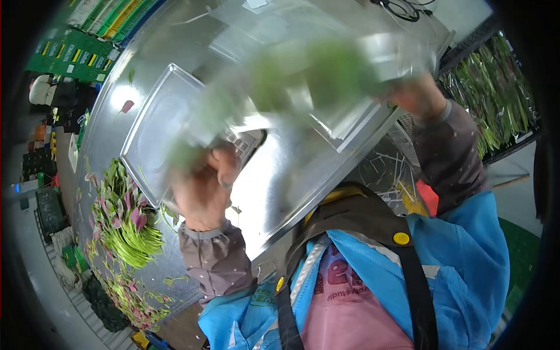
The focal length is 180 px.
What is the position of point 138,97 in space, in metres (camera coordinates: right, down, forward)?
(-0.559, -0.333, 0.516)

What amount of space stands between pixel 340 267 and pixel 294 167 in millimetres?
306

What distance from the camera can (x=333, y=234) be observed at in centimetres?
23.8

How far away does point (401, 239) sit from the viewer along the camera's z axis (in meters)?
0.182

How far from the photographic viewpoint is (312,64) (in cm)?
40.0

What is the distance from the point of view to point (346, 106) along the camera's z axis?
1.364 feet

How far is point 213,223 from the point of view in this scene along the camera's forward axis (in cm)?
20.5

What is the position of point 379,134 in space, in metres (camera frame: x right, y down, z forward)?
(0.267, -0.115, 0.391)

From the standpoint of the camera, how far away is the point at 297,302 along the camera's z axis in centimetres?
17.7

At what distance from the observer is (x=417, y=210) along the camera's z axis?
3.583 ft

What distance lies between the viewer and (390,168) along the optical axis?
112.6 centimetres

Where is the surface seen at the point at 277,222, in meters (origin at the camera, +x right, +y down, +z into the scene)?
(0.008, 0.120, 0.485)

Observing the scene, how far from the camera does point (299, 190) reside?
0.469 m

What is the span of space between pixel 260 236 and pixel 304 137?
303 mm
